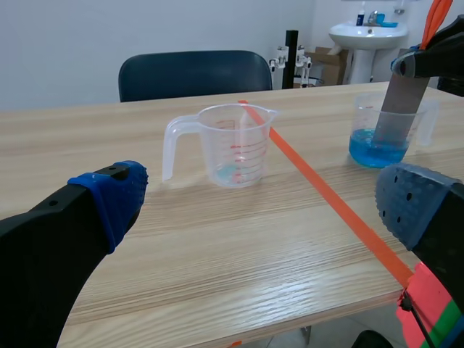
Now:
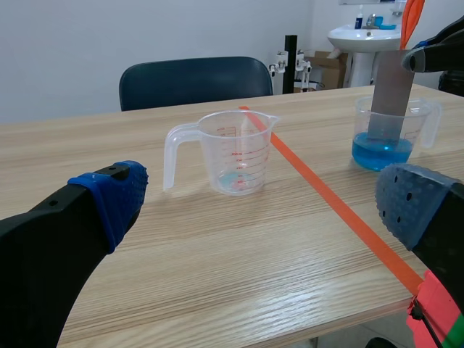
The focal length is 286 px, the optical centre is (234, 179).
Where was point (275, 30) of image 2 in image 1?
[276, 25]
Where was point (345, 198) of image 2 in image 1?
[341, 193]
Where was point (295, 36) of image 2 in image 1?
[296, 31]
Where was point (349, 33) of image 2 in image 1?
[351, 30]
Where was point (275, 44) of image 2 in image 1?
[275, 39]
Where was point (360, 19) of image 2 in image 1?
[362, 16]
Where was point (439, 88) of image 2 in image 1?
[438, 87]
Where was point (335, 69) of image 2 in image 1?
[335, 65]
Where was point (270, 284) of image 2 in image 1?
[265, 274]
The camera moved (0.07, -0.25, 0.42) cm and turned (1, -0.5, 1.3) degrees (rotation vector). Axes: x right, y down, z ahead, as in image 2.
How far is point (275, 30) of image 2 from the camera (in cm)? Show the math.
In image 1: (276, 25)
Lens distortion: small
Without the rotation = (276, 25) rotated by (-1, 0.5, -1.3) degrees = (275, 30)
Disparity in x = 275 − 275 = 0 px, too small to triangulate
Depth by eye ≈ 231.4 cm
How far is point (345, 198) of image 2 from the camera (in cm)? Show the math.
In image 1: (341, 193)
Lens distortion: small
Without the rotation = (341, 193) rotated by (-1, 0.5, -1.3) degrees = (344, 196)
Disparity in y = 196 − 198 = -2 px, too small to triangulate
Depth by eye ≈ 35.1 cm
